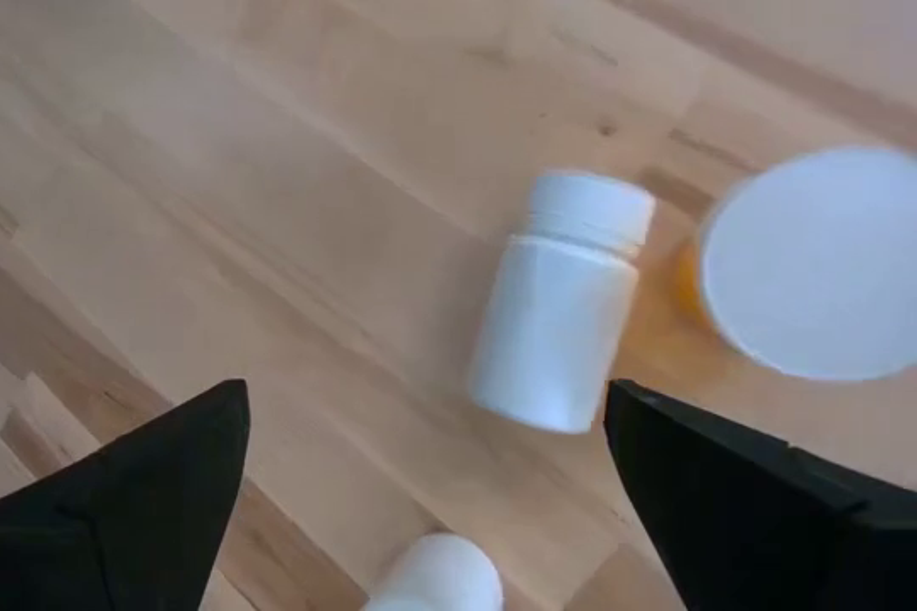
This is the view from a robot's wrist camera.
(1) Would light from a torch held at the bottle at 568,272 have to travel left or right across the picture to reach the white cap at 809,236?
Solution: right
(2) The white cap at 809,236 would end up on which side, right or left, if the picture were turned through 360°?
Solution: right
